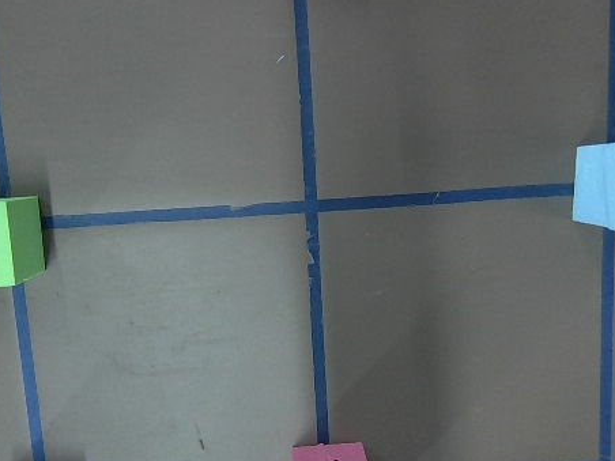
The picture puts point x=207, y=297 at a depth of 502 mm.
Judging by eye, point x=3, y=159 is 482 mm from the camera.
The range from the camera to point x=212, y=116 is 488 mm.
Along the camera's viewing axis, point x=476, y=376 is 521 mm out.
Seen from the camera, point x=377, y=393 lies at a depth of 517 mm.
Seen from the camera, point x=275, y=113 lies at a depth of 491 mm.
